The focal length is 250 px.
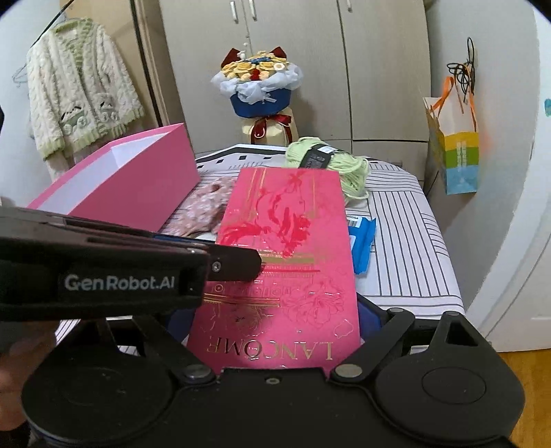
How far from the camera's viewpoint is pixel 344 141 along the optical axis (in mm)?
986

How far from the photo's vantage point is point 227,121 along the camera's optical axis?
100.7cm

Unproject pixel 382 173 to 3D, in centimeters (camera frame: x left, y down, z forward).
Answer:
(-18.9, -11.4, 40.3)

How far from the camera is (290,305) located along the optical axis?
12.7 centimetres

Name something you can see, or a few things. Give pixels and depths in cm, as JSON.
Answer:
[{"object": "flat red-pink gold-printed paper bag", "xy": [286, 251], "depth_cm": 15.0}]

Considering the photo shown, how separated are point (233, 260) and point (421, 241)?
240mm

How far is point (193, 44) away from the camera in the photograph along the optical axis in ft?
2.599

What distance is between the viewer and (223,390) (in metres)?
0.051

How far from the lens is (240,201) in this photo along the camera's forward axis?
18.3cm

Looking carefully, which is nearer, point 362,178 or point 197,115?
point 362,178

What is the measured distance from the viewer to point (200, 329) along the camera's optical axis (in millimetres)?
119

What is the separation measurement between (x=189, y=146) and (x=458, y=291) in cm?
43.8

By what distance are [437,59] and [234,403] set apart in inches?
45.11

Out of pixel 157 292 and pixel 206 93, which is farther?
pixel 206 93

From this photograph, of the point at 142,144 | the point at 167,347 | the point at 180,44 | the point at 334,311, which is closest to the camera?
the point at 167,347

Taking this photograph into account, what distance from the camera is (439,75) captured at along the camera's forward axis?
2.208 feet

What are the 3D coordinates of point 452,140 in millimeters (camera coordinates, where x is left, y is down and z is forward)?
(-441, -244, 481)

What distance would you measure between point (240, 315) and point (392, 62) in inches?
41.24
